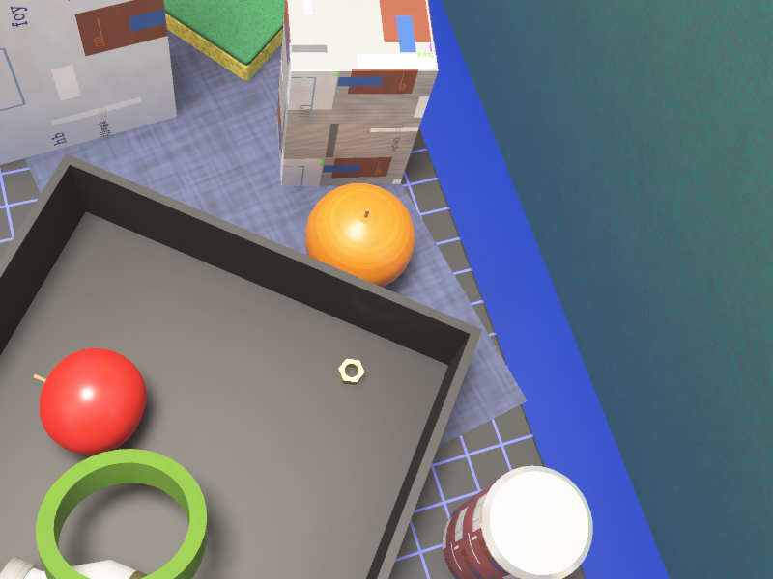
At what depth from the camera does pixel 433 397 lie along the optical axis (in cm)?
69.2

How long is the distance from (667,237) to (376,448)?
56.0cm

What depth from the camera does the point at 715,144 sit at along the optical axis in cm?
96.7

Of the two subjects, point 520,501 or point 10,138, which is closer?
point 520,501

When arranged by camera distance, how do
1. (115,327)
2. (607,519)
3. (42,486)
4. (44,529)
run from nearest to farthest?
(44,529), (42,486), (115,327), (607,519)

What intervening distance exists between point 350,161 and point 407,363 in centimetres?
15.4

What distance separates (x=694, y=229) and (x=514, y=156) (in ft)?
1.504

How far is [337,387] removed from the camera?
68.4 centimetres

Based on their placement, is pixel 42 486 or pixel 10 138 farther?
pixel 10 138

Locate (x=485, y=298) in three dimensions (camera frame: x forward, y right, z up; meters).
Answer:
(1.409, 0.144, -0.013)

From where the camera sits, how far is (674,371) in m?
1.152

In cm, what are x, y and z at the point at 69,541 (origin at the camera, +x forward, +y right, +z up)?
(62.2, -20.4, -16.3)

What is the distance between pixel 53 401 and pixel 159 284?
131 mm

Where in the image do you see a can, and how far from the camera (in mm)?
(520, 528), 547 mm

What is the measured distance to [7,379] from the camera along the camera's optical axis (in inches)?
25.74

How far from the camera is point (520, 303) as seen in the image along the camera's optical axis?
1414 mm

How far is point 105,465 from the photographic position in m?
0.578

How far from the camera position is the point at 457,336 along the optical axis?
0.647m
